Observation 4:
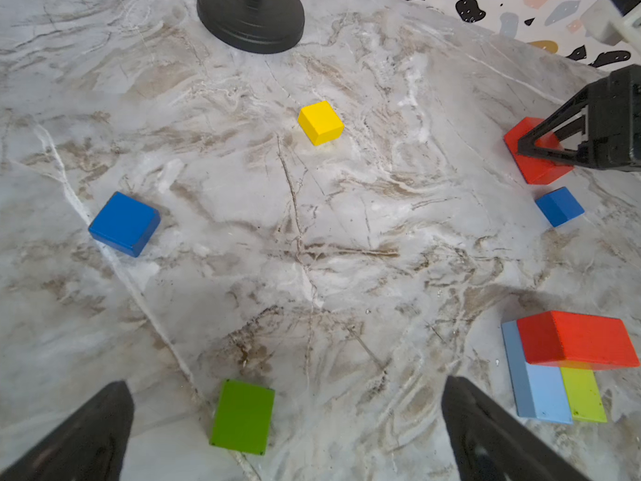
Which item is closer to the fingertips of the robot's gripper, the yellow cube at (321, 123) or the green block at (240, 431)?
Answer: the green block
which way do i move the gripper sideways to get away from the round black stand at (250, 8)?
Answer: right
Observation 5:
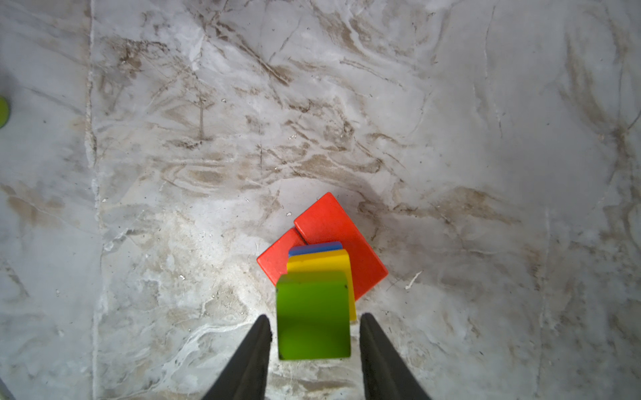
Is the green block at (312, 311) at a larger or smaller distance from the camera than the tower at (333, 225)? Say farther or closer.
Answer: closer
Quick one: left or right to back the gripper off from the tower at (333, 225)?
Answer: left
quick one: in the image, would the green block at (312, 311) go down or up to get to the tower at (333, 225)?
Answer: up
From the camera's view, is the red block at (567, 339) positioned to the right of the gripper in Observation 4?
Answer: yes
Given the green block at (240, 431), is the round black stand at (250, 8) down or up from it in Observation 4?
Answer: up
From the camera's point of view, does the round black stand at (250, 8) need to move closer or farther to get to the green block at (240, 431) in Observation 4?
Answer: closer
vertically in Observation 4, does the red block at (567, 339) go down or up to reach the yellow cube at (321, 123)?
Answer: up
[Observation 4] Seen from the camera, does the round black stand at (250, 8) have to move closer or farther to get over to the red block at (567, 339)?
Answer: closer
